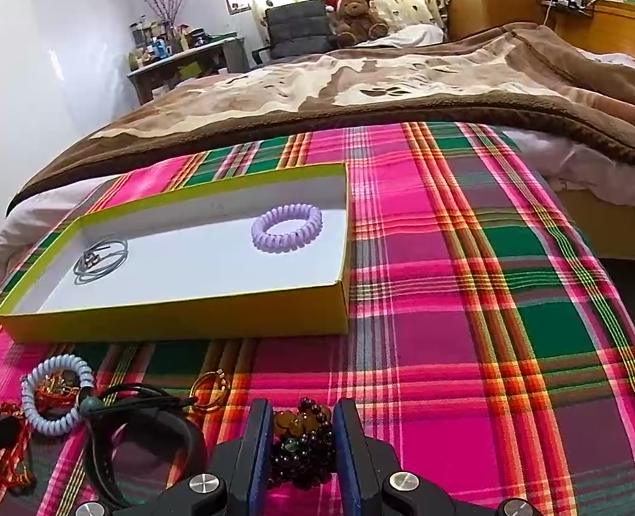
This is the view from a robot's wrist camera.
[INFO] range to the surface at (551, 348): 15.9 centimetres
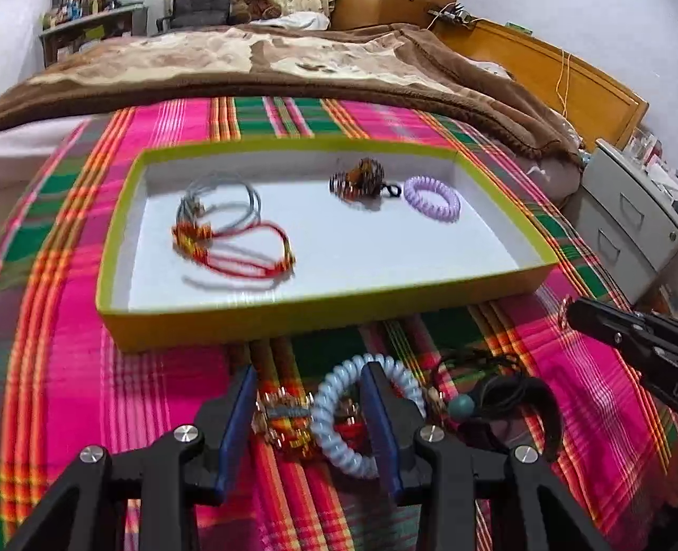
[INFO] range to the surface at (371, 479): 11.7 centimetres
